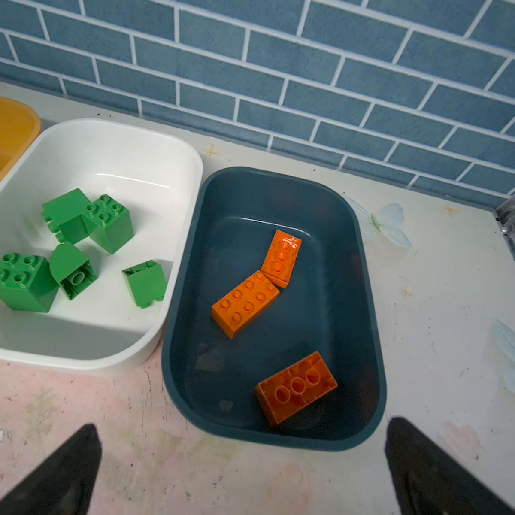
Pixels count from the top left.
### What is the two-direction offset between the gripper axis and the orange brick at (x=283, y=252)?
right by 5.3cm; down by 4.7cm

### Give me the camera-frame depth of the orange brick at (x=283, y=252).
33.1cm

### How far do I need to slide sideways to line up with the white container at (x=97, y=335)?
left by 12.5cm

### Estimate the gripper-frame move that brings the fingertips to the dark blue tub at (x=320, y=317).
right by 8.8cm; down by 9.5cm; forward by 19.0cm

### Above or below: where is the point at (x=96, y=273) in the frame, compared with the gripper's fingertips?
above

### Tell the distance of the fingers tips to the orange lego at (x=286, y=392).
16.2cm

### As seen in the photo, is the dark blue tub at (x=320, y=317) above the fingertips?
yes

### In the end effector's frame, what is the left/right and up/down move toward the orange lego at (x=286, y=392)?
right by 4.1cm; down by 10.9cm

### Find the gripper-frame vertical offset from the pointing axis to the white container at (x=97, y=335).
down by 8.0cm

